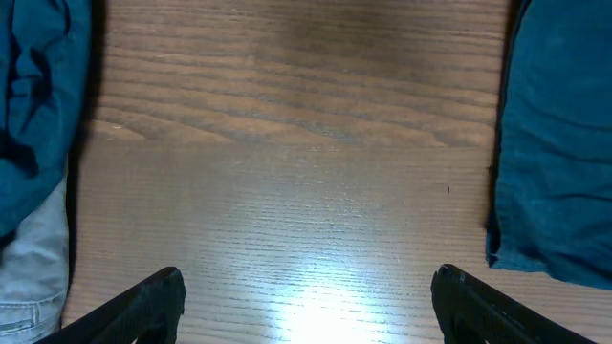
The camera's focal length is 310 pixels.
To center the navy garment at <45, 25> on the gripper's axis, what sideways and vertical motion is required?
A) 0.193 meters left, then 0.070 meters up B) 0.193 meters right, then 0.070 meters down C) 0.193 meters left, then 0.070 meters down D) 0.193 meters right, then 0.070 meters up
A) 0.193 meters left, then 0.070 meters up
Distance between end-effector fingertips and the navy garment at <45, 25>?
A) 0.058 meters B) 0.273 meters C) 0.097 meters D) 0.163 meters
B) 0.273 meters
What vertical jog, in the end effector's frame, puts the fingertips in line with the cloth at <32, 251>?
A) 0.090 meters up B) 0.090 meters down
B) 0.090 meters down
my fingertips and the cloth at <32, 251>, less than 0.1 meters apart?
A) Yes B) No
B) No
